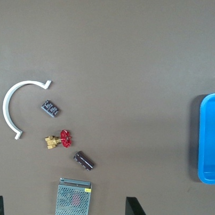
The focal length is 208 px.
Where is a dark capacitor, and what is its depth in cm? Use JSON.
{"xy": [84, 160], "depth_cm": 61.5}
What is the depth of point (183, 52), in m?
0.578
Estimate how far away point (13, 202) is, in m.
0.671
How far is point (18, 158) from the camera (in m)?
0.647
